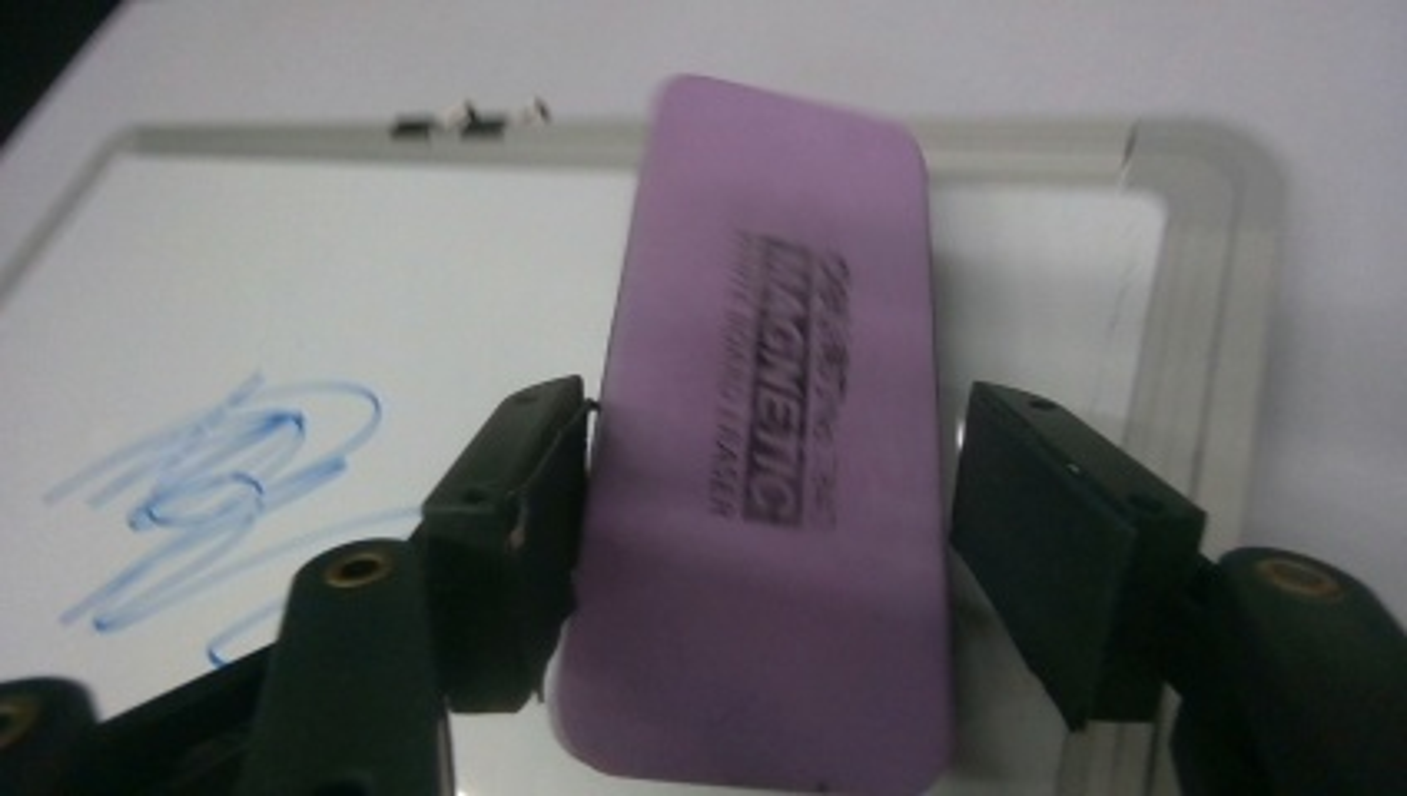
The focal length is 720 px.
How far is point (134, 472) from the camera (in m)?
0.221
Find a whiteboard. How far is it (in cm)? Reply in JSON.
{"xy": [280, 316], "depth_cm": 22.8}
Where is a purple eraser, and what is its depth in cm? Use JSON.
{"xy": [754, 668], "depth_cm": 8.4}
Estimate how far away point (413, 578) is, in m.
0.064
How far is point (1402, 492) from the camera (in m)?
0.111
